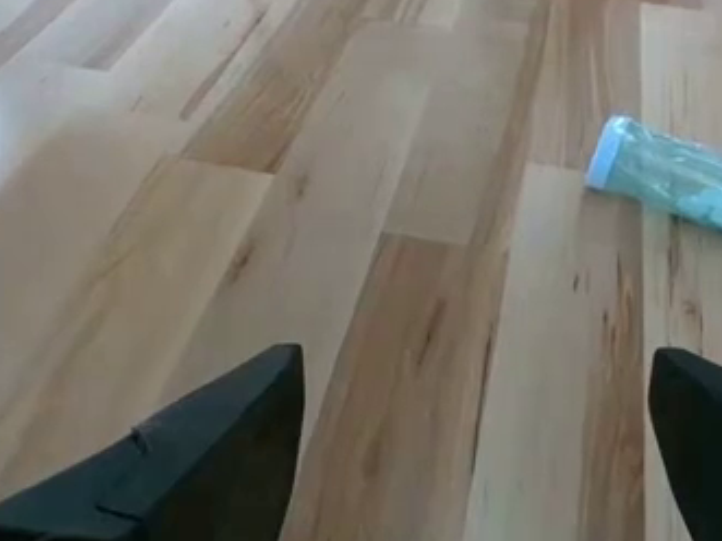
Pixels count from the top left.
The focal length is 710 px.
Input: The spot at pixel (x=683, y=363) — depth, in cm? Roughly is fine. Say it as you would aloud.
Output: nine centimetres
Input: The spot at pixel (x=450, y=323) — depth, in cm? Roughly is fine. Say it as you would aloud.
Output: twenty-one centimetres
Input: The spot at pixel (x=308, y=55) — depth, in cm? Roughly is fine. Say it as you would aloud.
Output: thirty-one centimetres
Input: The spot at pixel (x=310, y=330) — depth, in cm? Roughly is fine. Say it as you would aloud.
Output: twenty-one centimetres
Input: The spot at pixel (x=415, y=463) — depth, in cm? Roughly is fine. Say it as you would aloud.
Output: eighteen centimetres
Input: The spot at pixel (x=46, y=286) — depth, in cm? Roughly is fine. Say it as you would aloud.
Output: twenty-three centimetres
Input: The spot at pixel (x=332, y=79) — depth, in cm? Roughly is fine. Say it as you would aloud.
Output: thirty centimetres
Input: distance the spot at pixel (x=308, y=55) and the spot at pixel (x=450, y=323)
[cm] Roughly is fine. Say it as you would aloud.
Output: sixteen centimetres
